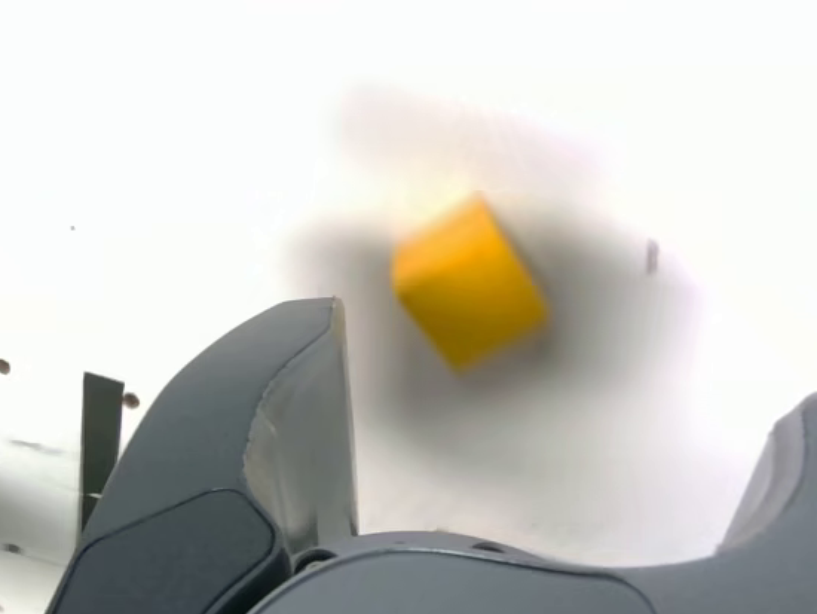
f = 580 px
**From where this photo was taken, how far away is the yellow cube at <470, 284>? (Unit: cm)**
19.5

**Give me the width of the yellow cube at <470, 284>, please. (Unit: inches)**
1.6

